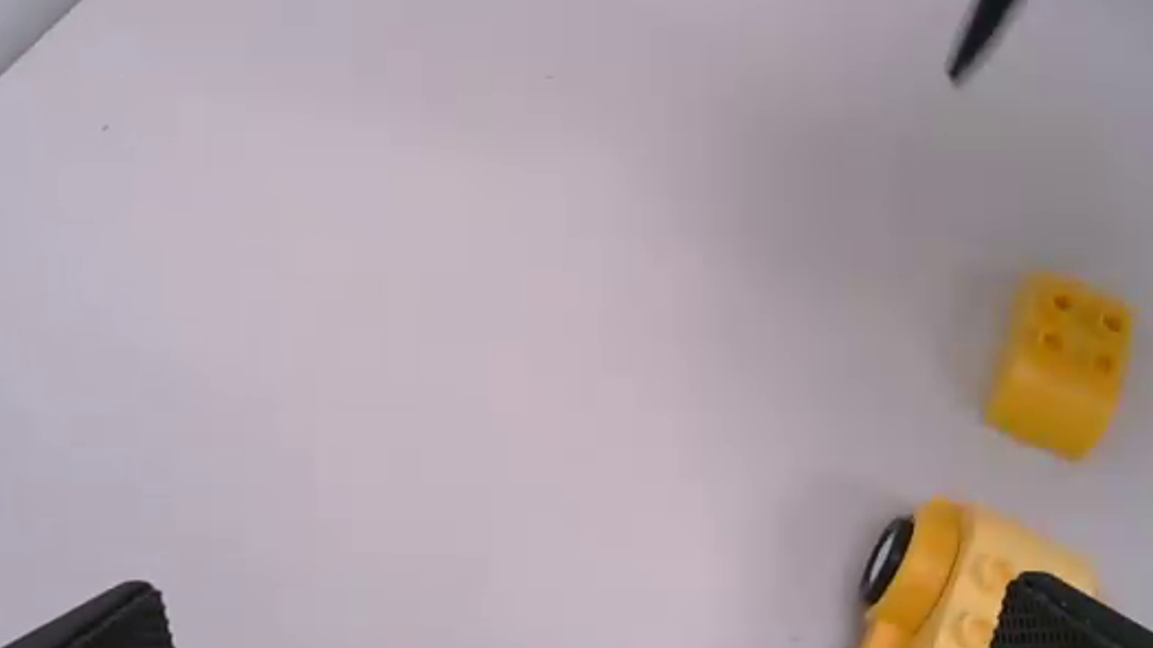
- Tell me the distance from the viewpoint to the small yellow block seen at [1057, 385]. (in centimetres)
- Around 26.1 cm.
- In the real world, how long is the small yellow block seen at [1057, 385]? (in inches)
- I make the small yellow block seen at [1057, 385] about 2.1 in.
